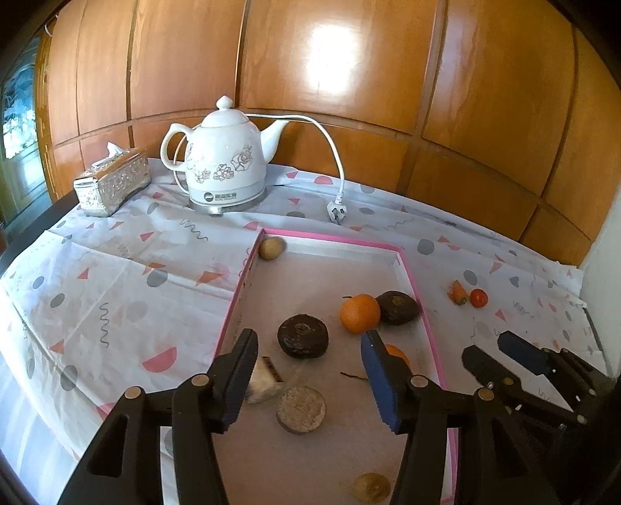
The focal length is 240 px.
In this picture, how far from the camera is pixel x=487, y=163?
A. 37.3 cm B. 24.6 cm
A
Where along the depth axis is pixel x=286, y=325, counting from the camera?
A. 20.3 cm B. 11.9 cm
A
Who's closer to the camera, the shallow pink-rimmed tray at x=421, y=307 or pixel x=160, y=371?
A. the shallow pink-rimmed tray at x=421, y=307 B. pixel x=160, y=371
B
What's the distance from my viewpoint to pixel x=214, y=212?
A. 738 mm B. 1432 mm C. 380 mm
C
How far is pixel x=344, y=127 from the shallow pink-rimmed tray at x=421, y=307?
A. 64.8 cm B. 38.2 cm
B
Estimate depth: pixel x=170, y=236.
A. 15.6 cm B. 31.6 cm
B
